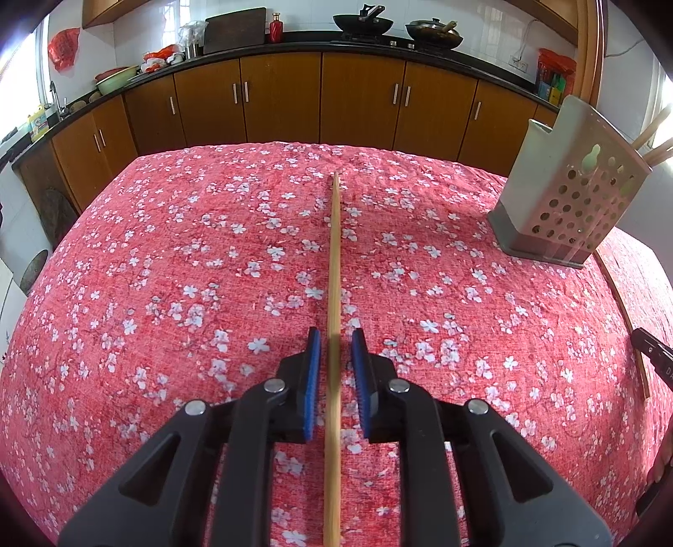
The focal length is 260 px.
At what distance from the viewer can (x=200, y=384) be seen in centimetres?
10.9

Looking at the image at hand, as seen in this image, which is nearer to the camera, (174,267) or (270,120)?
(174,267)

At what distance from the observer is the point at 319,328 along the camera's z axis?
135 mm

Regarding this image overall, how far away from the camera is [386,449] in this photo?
0.316 ft

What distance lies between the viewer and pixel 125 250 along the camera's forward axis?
16.2 centimetres

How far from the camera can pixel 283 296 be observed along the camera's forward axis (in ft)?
0.48

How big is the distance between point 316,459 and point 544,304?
0.19m

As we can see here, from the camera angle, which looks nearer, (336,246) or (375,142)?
(336,246)

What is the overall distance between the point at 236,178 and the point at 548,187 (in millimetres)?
266

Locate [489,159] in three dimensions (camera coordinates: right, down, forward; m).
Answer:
(0.882, -0.661, 1.180)

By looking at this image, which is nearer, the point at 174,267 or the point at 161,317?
the point at 161,317

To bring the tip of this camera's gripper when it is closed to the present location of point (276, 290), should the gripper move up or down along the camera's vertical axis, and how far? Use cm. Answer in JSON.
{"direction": "up", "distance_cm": 2.6}

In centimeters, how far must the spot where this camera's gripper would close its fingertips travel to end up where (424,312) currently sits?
5.5

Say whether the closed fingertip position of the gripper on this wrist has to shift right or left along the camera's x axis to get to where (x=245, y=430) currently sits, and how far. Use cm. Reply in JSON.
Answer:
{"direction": "left", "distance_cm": 2.4}

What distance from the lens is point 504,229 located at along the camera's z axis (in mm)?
184

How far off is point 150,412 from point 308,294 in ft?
0.37

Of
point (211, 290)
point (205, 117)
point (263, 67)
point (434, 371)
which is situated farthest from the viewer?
point (205, 117)

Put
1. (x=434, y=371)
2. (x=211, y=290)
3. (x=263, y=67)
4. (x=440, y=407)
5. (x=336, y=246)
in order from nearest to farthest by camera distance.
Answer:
(x=440, y=407) → (x=434, y=371) → (x=211, y=290) → (x=336, y=246) → (x=263, y=67)

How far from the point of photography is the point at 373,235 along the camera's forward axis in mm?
183

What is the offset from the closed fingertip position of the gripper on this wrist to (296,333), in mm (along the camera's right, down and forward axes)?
(-20, -4, 2)

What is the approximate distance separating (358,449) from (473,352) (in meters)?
0.08

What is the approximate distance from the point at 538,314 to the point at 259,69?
1.30 meters

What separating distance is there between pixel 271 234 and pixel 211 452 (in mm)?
148

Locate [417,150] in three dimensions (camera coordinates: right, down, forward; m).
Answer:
(0.428, -0.653, 1.201)

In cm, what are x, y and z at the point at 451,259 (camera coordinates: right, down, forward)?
(8.3, -1.1, 17.3)

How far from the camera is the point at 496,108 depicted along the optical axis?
3.067 feet

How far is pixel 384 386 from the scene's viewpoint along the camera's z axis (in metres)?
0.08
